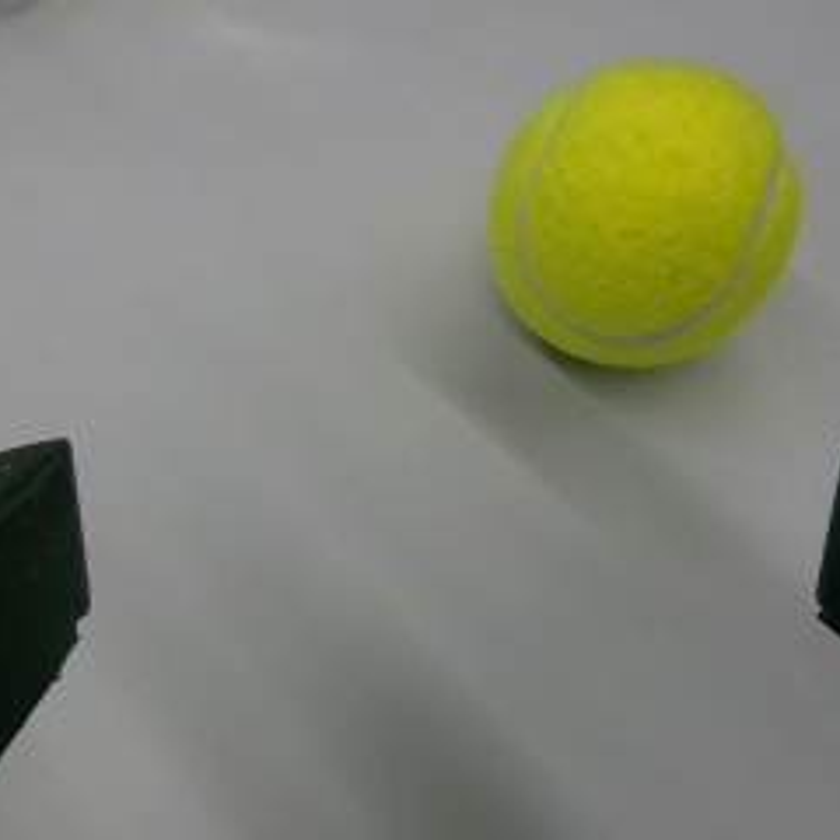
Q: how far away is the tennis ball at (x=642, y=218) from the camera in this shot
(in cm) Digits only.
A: 14.3
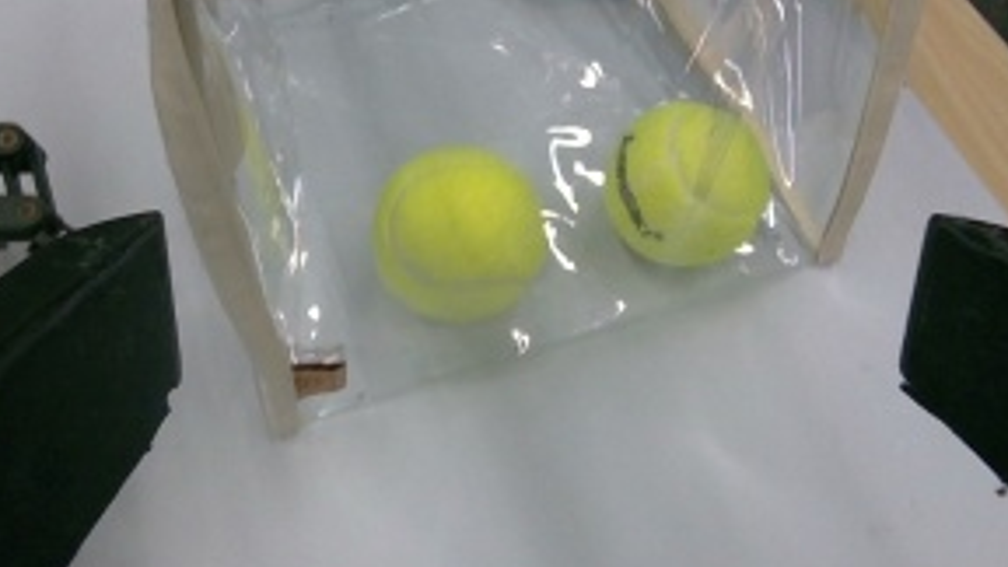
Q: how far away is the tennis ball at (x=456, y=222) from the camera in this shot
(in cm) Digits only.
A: 27.6
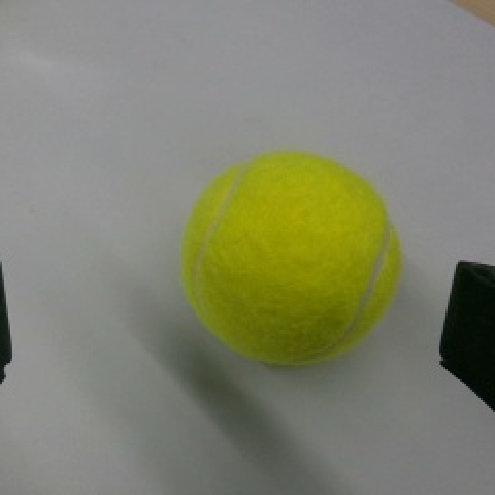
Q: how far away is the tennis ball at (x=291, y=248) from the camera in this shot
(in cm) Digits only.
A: 11.3
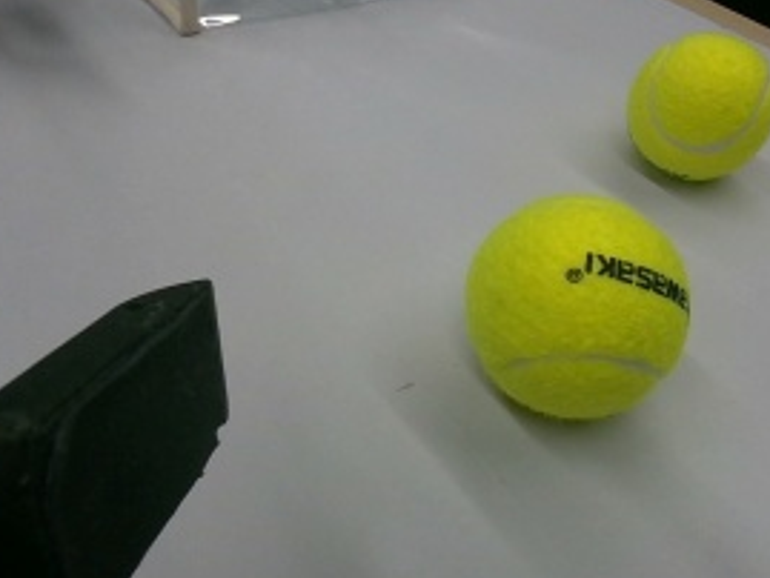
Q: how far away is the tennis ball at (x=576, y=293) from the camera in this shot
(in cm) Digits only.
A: 16.0
